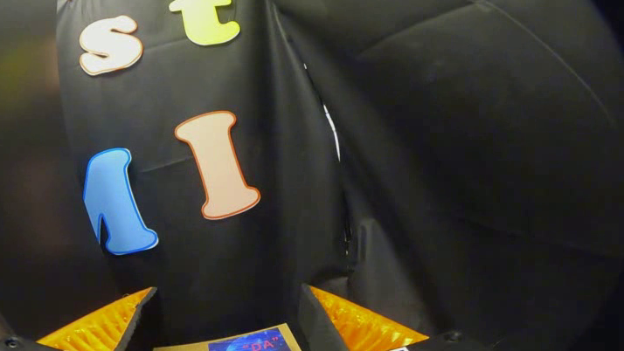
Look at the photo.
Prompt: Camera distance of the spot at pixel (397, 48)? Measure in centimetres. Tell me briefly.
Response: Close to 44.8 cm.

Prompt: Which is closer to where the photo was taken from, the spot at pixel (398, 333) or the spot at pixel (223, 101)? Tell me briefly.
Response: The spot at pixel (398, 333) is closer.

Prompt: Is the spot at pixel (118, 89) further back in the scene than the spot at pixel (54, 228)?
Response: Yep

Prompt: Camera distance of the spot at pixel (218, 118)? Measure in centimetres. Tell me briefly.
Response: 68.5 cm, roughly.

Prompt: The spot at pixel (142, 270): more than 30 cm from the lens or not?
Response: Yep

